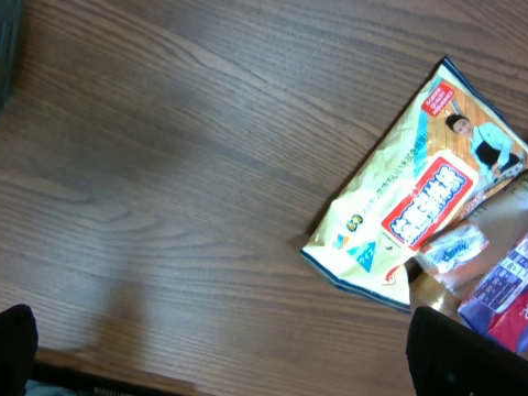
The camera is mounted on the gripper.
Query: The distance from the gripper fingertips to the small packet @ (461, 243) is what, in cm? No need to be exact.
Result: 32 cm.
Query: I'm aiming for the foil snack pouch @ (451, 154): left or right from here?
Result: Right.
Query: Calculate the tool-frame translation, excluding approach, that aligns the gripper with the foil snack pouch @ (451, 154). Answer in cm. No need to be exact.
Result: 22 cm right, 4 cm down.
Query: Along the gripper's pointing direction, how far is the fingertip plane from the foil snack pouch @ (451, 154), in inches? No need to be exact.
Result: 10 in.
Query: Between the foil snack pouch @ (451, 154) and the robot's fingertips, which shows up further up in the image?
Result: The foil snack pouch @ (451, 154).
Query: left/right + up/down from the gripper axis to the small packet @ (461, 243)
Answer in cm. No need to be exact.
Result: 22 cm right, 11 cm down.
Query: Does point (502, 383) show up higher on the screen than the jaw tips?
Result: No.
